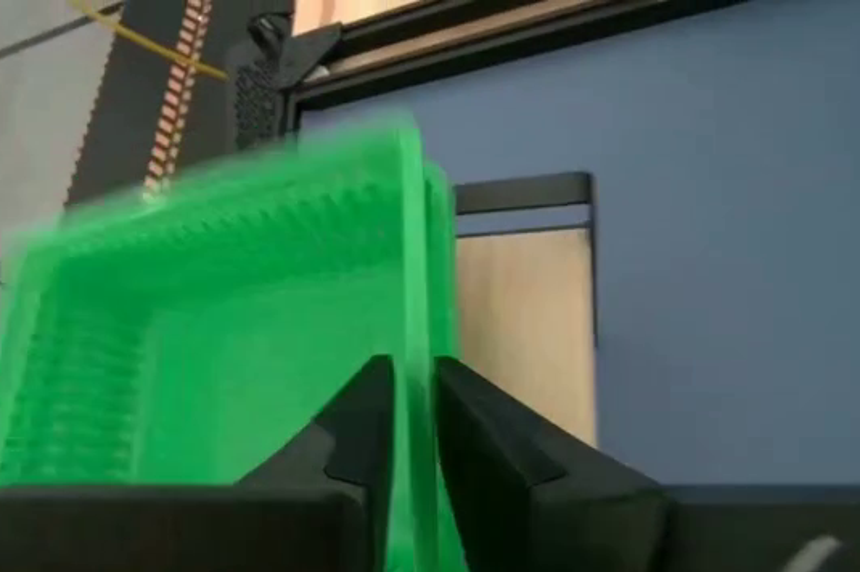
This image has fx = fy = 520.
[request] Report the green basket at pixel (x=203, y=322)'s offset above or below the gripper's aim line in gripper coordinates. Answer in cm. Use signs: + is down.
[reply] 2.5
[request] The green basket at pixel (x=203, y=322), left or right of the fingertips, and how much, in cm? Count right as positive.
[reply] -7.4
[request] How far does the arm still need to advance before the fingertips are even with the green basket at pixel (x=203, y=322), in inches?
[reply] 3.6
